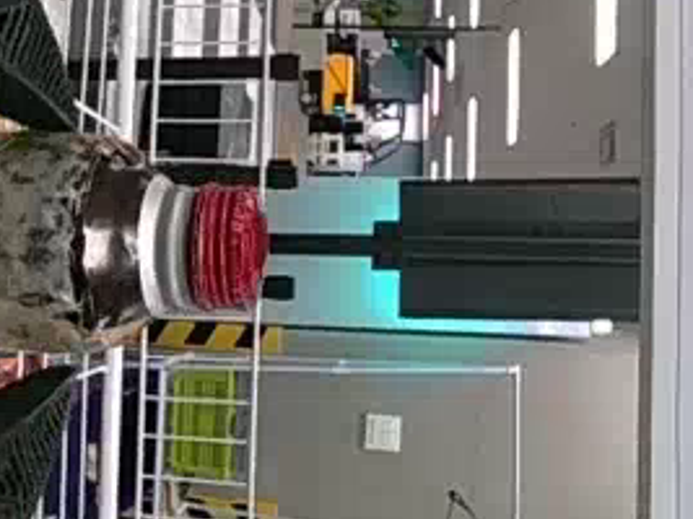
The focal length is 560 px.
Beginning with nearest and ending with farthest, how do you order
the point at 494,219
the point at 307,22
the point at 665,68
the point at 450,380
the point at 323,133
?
the point at 665,68
the point at 494,219
the point at 450,380
the point at 307,22
the point at 323,133

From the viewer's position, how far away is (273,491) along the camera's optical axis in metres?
1.98

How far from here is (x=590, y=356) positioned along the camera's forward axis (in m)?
1.99

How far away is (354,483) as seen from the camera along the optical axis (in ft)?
6.45

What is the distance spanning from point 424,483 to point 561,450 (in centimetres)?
47.5

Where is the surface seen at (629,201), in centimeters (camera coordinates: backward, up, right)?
(-132.7, 13.2, 63.1)

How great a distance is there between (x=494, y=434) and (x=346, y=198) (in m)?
0.96

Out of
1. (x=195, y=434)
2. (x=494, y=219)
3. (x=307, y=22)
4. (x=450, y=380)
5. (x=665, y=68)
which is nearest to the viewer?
(x=665, y=68)

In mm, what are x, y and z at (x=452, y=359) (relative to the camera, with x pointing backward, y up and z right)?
(-2007, -347, 364)

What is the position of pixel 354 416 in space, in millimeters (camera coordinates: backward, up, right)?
(-1977, -547, 22)

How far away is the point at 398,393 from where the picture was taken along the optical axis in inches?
77.71

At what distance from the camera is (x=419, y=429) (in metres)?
1.96

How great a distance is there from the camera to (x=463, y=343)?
2.01 metres

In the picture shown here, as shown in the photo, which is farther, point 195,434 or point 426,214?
point 195,434

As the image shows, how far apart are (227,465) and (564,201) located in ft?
3.88

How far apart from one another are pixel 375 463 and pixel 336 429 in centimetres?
17.4

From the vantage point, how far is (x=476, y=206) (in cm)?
134.7

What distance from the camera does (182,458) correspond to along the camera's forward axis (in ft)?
5.47

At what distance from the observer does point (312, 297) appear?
6.811 feet

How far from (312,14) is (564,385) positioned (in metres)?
6.31

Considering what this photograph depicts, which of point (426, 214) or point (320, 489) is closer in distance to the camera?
point (426, 214)

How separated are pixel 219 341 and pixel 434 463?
85.6 centimetres

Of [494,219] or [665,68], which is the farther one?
[494,219]
